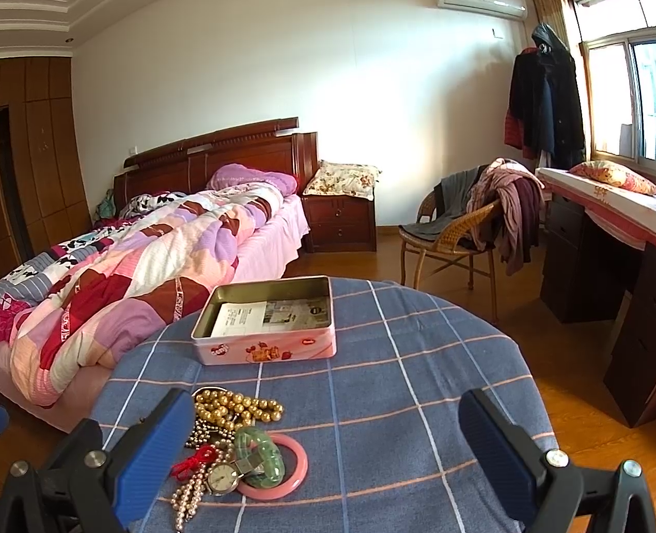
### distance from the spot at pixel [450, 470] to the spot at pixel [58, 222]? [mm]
3770 mm

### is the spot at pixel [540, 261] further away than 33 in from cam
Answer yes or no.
yes

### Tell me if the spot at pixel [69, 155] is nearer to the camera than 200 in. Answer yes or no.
yes

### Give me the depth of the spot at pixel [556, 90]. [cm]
145.3 cm

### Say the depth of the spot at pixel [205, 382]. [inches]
14.8 in

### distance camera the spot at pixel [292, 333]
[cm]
39.2 cm

